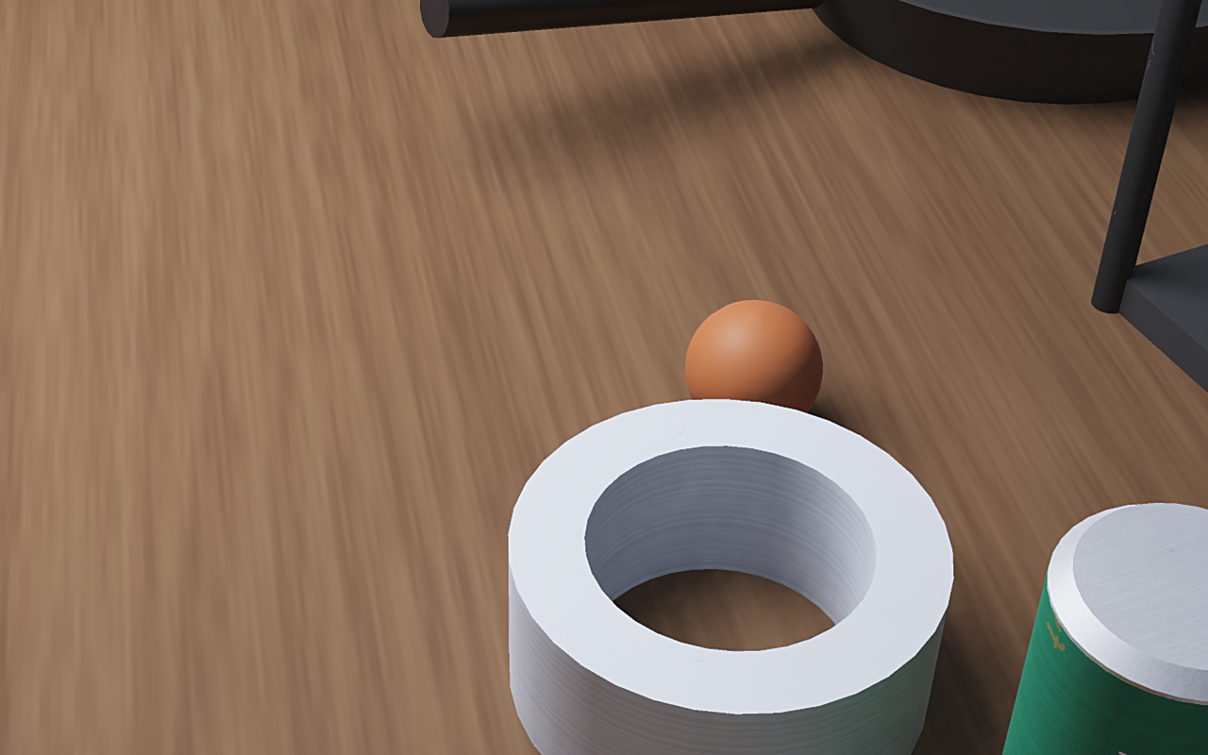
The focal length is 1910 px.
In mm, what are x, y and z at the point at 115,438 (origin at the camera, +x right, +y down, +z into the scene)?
(-152, 19, 594)

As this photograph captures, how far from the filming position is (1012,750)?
15.73 inches

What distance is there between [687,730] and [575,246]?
25.8 cm

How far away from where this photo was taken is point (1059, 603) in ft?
1.207

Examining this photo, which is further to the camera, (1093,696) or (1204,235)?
(1204,235)

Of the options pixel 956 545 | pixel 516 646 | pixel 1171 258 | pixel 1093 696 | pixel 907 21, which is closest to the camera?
pixel 1093 696

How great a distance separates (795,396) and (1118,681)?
0.231 meters

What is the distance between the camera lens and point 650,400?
0.615 metres

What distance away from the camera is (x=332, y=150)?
723 millimetres

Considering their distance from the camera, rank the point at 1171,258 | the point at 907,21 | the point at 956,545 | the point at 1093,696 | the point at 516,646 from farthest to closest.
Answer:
1. the point at 907,21
2. the point at 1171,258
3. the point at 956,545
4. the point at 516,646
5. the point at 1093,696

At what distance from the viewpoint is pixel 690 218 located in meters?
0.694

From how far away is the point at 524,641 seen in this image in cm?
48.7

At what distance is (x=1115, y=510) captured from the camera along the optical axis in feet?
1.265

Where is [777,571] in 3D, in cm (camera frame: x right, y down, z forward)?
(5.0, 5.6, 55.0)

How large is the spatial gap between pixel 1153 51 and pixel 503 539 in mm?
253

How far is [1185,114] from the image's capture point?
75.9 cm

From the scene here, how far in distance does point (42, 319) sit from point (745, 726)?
0.305m

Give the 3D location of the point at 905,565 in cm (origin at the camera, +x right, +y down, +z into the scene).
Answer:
(7.8, 4.8, 49.2)

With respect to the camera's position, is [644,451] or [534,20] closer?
[644,451]

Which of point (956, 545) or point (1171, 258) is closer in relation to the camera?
point (956, 545)

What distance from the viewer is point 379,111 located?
745mm

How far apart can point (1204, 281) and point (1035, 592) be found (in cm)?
15.6

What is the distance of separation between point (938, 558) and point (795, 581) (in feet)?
0.210
